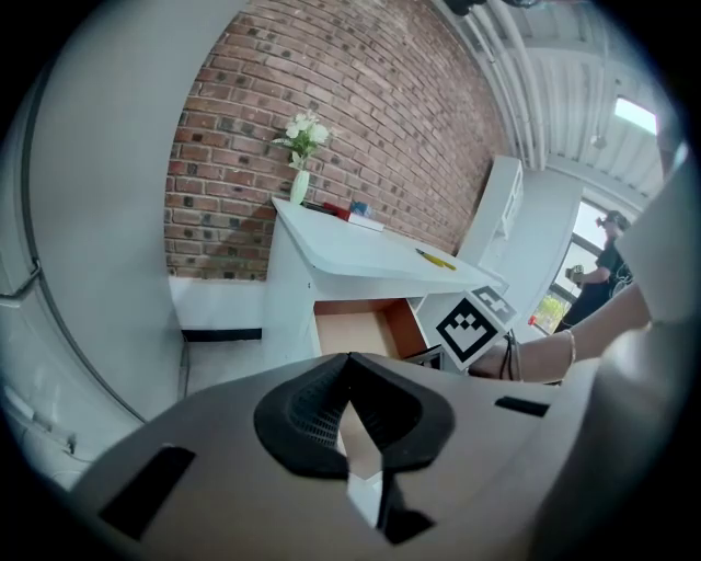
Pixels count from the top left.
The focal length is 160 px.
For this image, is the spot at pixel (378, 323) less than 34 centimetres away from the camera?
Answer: No.
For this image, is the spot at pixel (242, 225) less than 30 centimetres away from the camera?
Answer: No.
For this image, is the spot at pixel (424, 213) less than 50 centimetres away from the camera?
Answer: No.
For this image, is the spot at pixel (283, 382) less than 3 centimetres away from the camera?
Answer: No.
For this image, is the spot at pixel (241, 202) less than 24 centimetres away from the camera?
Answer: No.
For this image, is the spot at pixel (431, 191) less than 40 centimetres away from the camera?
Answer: No.
